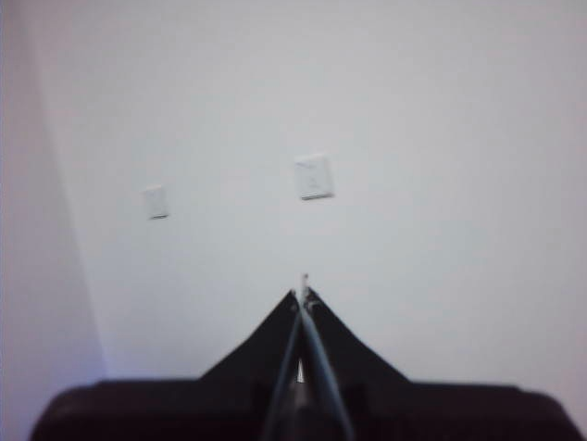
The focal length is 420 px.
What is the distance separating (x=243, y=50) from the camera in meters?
0.965

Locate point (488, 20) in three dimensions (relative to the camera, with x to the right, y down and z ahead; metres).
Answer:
(0.354, -0.363, 0.754)

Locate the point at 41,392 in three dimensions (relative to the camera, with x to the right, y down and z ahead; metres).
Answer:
(-0.729, 0.497, 1.225)

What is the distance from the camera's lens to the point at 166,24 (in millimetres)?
1042

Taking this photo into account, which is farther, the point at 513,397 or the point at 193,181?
the point at 193,181

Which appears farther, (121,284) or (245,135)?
(121,284)

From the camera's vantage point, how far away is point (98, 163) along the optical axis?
48.00 inches

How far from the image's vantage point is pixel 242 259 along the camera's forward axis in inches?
42.45

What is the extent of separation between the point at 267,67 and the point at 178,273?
615 mm

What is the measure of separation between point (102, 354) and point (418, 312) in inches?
42.40

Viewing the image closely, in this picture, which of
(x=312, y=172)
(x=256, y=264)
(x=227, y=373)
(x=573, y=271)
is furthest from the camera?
(x=256, y=264)

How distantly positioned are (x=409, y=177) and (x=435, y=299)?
25.7 centimetres

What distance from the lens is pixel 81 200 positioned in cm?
128.1

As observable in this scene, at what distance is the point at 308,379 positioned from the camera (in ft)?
0.348

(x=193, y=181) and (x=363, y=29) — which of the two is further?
(x=193, y=181)

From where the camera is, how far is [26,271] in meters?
1.189

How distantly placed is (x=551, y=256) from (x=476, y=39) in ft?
1.375

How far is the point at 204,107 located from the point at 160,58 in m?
0.176

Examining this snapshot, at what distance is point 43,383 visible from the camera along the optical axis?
1.235 meters

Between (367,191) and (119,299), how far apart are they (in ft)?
2.883

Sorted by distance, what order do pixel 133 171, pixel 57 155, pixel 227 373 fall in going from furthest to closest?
pixel 57 155 > pixel 133 171 > pixel 227 373

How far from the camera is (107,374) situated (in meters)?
1.404

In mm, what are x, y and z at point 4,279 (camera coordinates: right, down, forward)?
(-770, 157, 1131)
